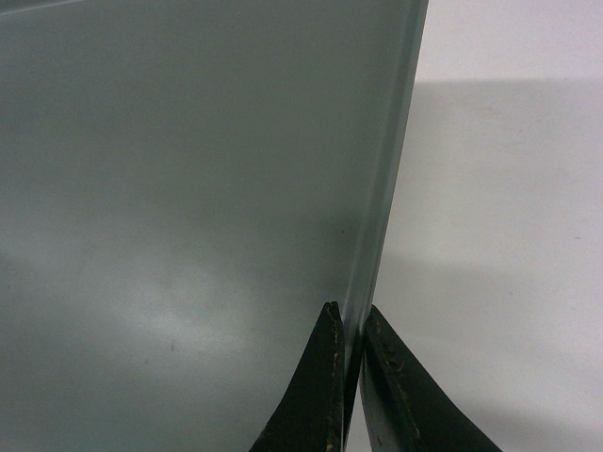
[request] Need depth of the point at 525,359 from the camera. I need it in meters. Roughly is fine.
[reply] It's about 0.17 meters away.
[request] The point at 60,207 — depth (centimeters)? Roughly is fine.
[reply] Depth: 16 centimeters.
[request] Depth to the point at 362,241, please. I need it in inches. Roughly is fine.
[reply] About 4 inches from the camera.
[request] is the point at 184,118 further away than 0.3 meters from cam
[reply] no
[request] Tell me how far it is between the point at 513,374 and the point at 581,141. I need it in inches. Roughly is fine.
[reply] I'd say 5 inches.
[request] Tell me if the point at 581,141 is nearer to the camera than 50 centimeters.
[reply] yes
